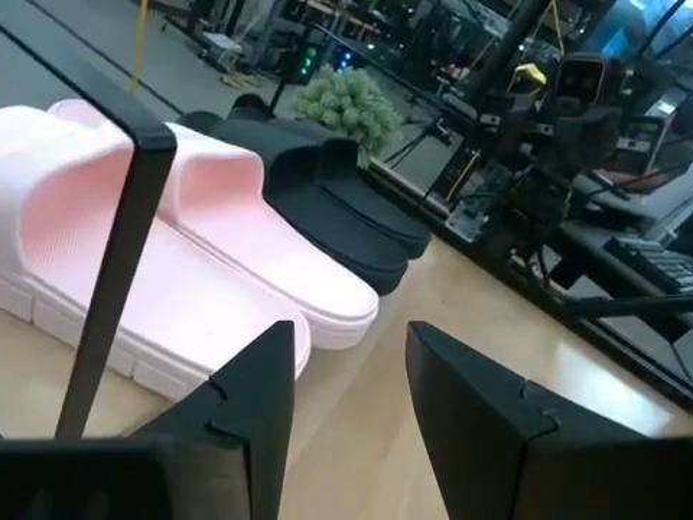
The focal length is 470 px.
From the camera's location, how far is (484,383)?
7.5 centimetres

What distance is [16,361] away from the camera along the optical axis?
175mm

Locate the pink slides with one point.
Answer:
(36,202)

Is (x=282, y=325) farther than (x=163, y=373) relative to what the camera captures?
No

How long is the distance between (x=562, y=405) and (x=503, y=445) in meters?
0.011

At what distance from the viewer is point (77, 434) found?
13.8 cm

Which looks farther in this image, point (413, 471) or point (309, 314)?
point (413, 471)

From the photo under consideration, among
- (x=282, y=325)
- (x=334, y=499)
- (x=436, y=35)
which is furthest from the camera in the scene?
(x=436, y=35)

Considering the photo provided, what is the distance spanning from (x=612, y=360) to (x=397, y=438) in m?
0.491

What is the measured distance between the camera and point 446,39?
429.8 centimetres

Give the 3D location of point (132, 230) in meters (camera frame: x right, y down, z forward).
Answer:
(-0.047, -0.006, 0.098)

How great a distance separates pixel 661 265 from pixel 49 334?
105.6 centimetres

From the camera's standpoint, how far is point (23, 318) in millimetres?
191

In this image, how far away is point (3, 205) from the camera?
170 millimetres

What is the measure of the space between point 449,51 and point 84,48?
10.021 ft

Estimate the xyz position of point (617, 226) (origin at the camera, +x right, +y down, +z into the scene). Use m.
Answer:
(0.633, -0.080, 1.140)

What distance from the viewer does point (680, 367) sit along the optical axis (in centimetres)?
75.3

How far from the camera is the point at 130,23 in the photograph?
3.540 m
